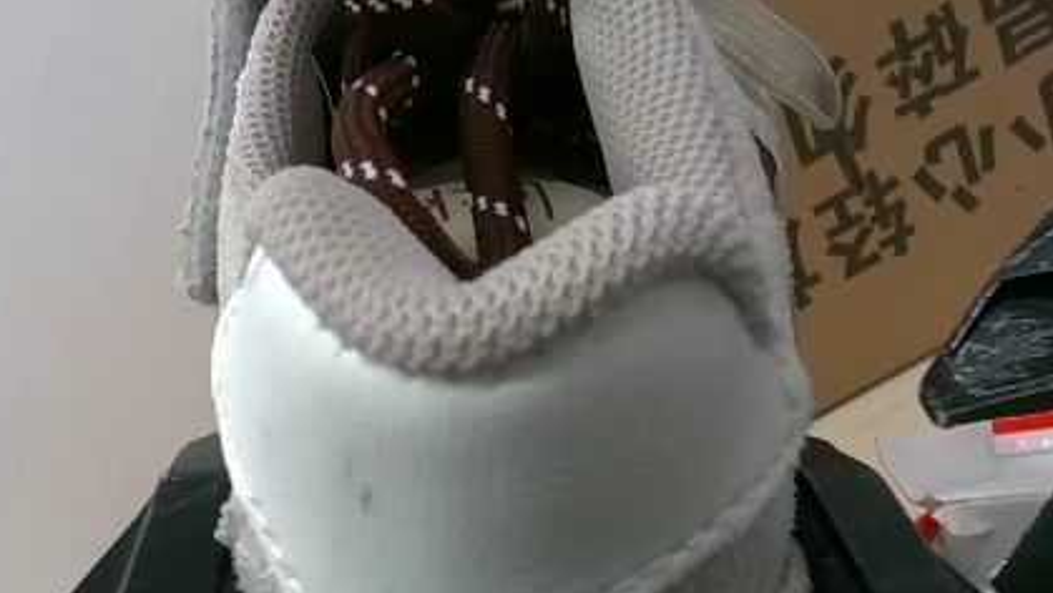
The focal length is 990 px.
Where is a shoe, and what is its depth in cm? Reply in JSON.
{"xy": [516, 403], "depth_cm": 5.5}
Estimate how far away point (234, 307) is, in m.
0.064
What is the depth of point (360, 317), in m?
0.057
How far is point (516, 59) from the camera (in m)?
0.083
